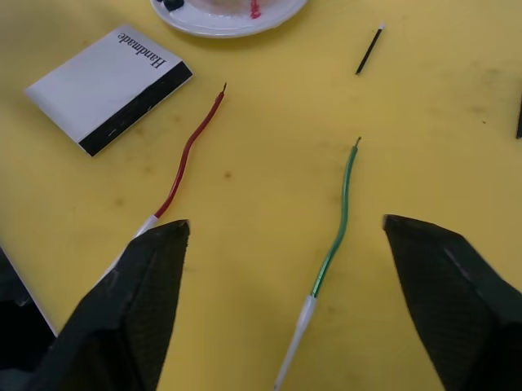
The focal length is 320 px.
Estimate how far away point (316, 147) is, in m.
0.18
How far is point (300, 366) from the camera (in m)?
0.13
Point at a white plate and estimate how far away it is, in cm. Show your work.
Pixel: (189, 19)
Edge pixels: (162, 19), (288, 19)
Span in the image = 288 - 162 = 126 px
Actual span ≈ 8.9 cm
Depth = focal length × actual span / span in the image = 320 × 8.9 / 126 = 22.6 cm
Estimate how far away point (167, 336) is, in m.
0.08
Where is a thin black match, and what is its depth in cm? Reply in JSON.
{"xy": [381, 28], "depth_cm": 22.4}
